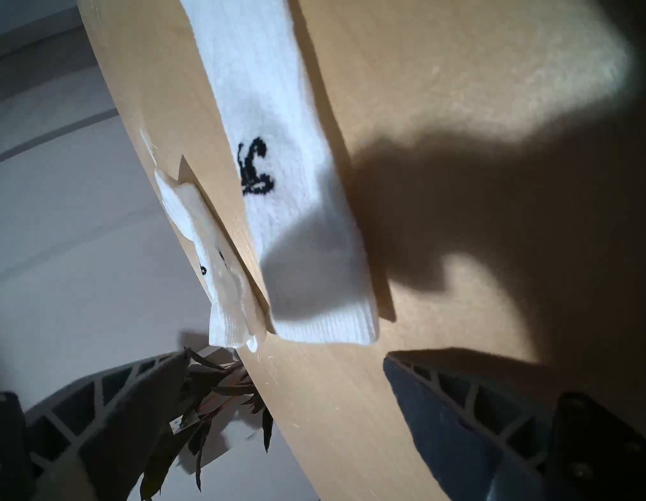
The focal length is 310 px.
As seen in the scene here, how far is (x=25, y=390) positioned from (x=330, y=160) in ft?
6.409

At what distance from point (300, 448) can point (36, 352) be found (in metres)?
1.636

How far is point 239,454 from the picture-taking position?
63.23 inches

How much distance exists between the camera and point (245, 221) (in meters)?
0.184

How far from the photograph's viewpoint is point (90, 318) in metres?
1.382

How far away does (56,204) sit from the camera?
4.010 feet

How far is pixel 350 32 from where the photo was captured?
2.92 inches

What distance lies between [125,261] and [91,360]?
21.12 inches

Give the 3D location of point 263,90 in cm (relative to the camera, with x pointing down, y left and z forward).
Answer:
(-5.4, 1.9, 10.2)

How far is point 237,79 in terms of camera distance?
11.1 cm

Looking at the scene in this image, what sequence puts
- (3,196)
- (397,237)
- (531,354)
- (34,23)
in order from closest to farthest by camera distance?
(531,354) → (397,237) → (3,196) → (34,23)

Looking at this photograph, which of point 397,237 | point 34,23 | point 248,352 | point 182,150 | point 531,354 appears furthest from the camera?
point 34,23

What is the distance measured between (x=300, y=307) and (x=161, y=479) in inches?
58.05

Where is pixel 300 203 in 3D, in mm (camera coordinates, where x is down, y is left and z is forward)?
(-16, 7, 106)

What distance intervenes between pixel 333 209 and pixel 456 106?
47 mm

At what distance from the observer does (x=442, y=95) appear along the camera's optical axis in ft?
0.212

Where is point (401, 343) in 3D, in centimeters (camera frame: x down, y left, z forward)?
(3.4, -2.9, 11.3)

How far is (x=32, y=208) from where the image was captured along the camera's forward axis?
45.93 inches

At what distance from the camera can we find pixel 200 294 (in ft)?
5.481

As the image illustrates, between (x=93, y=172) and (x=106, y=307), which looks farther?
(x=106, y=307)

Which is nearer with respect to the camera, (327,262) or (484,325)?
(484,325)

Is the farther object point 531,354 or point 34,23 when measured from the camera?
point 34,23

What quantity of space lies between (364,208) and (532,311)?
53 millimetres
